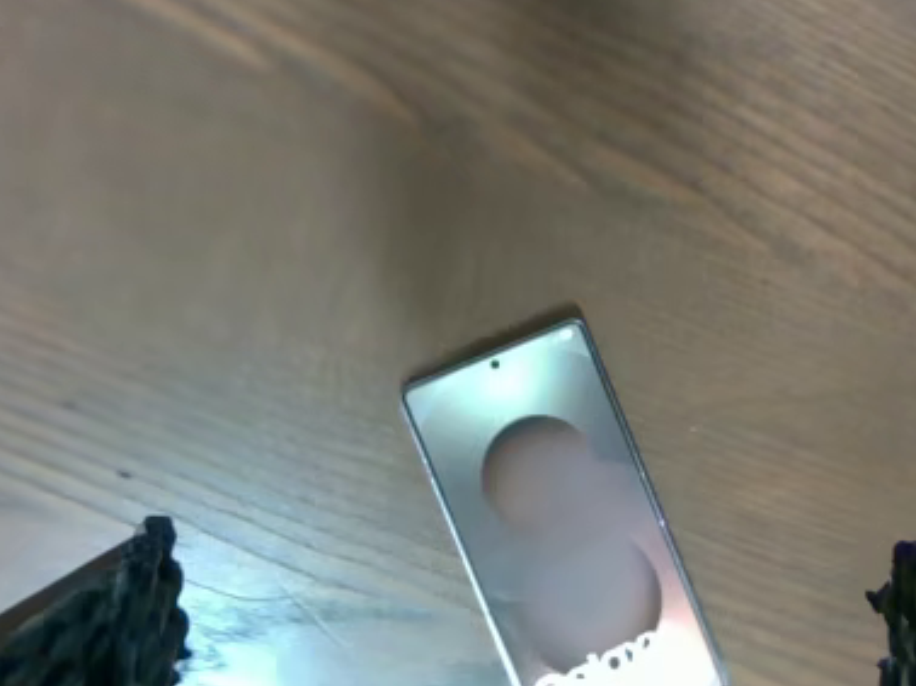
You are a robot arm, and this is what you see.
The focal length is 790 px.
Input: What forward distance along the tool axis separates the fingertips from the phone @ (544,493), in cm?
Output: 17
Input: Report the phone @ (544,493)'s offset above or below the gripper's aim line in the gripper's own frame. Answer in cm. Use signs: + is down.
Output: 13
